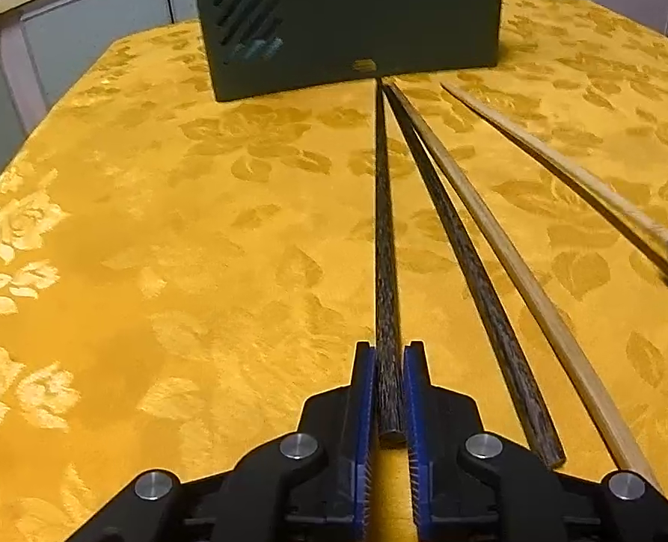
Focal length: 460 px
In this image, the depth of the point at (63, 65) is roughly 33.8 inches.
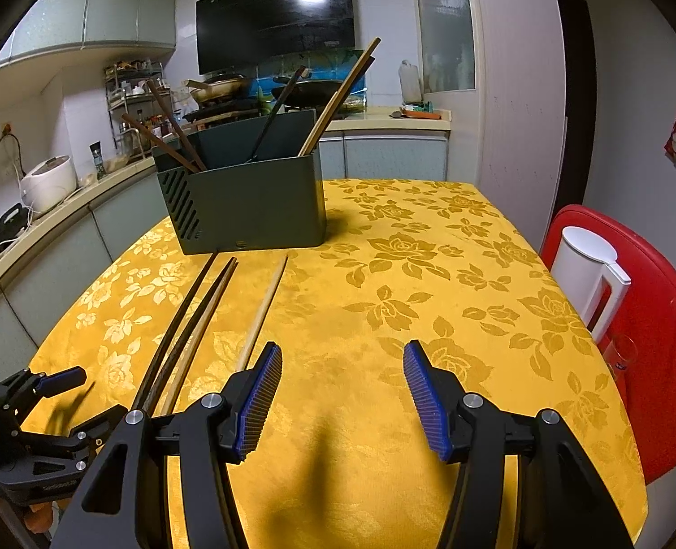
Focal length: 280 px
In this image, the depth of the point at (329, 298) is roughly 10.2 inches.
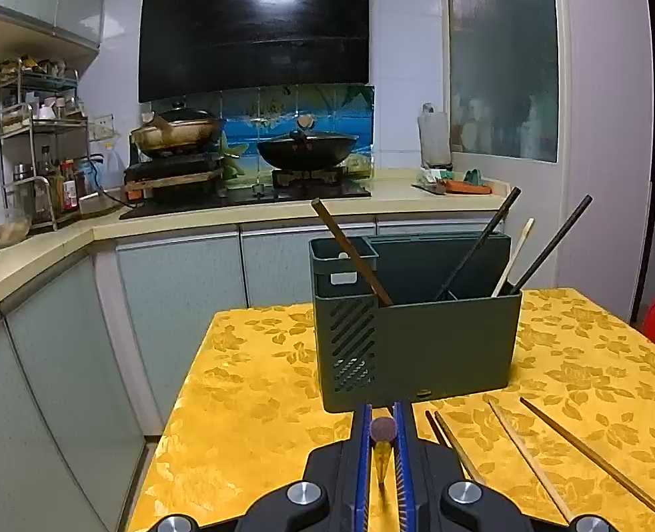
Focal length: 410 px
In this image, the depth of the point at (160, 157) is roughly 47.5 inches.
